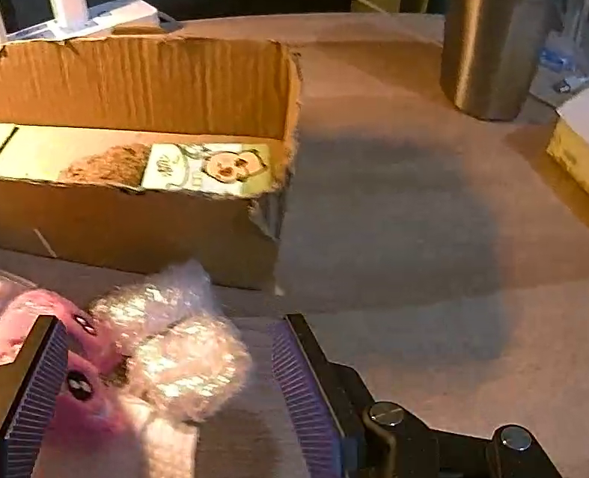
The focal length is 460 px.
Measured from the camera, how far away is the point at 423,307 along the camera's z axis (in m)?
0.22

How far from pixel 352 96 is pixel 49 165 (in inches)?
8.80

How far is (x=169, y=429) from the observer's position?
0.15 meters

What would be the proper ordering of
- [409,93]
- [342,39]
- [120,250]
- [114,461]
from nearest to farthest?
[114,461], [120,250], [409,93], [342,39]

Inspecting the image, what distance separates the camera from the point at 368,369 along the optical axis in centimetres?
19.4

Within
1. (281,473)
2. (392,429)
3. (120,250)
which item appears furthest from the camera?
(120,250)

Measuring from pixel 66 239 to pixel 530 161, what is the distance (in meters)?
0.30

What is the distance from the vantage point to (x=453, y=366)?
0.20 m

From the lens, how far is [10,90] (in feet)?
0.88

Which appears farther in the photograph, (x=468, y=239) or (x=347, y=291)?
(x=468, y=239)

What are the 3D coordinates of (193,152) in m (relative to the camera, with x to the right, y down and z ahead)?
(-0.051, -0.044, 0.230)

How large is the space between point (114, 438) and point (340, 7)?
0.95 metres

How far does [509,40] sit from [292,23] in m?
0.24

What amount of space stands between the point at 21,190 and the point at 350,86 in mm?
259

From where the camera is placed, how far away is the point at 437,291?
0.729ft

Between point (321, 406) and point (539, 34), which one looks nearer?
point (321, 406)

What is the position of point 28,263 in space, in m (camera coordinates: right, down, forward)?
(-0.139, 0.015, 0.215)

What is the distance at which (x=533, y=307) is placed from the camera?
21.7 centimetres

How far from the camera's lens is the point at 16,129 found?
11.20 inches

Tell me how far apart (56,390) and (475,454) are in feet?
0.31

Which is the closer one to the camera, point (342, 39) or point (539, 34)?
point (539, 34)

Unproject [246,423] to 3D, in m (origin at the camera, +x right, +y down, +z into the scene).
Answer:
(-0.016, 0.074, 0.174)

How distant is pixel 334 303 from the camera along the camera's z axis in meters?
0.21
